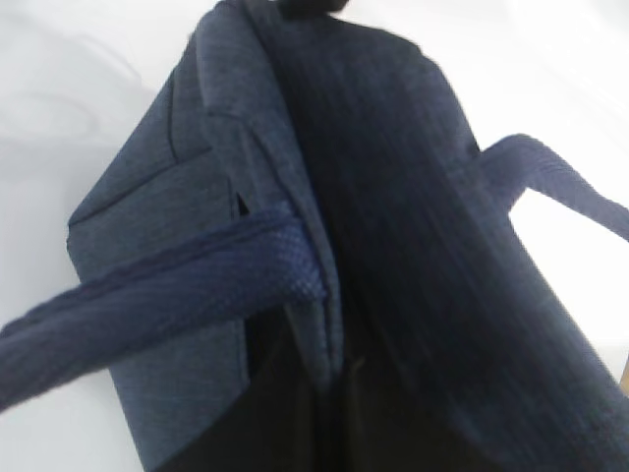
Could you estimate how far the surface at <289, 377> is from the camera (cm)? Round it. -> 9 centimeters.
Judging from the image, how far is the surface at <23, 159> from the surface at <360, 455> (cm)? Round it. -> Approximately 23 centimeters.
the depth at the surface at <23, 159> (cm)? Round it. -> About 23 centimeters.
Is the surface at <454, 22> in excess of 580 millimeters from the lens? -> Nope
